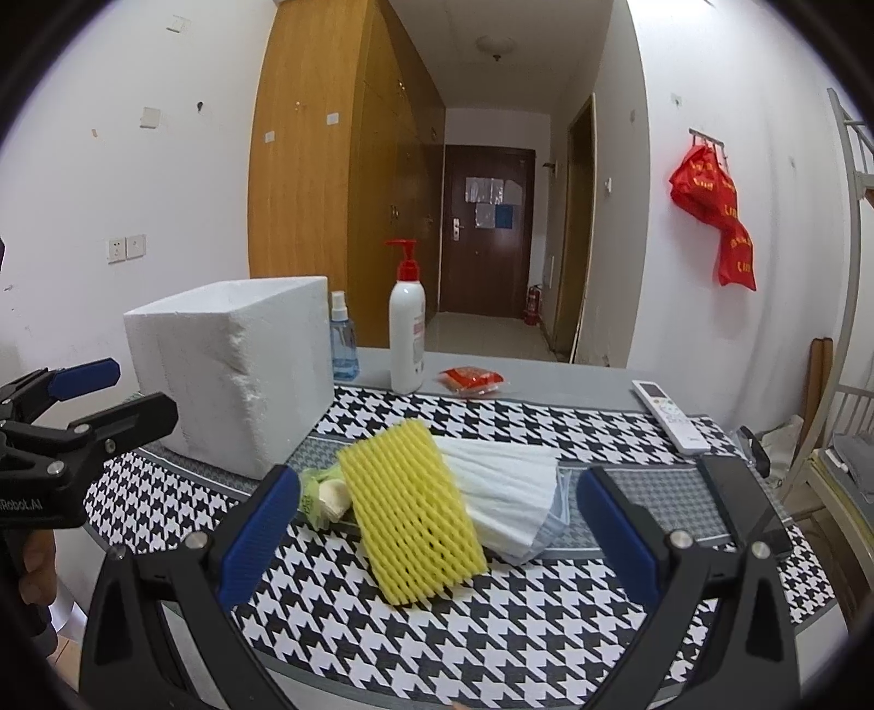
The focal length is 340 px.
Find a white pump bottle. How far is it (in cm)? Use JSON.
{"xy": [408, 333], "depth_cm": 41.1}
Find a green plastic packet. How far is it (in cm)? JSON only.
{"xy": [320, 493], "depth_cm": 21.5}
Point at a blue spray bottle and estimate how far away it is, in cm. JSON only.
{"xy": [342, 342], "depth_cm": 46.6}
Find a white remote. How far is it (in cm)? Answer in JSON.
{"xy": [669, 413], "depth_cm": 36.5}
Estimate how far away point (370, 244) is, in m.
1.656
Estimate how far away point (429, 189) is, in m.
2.852
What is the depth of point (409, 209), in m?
2.299
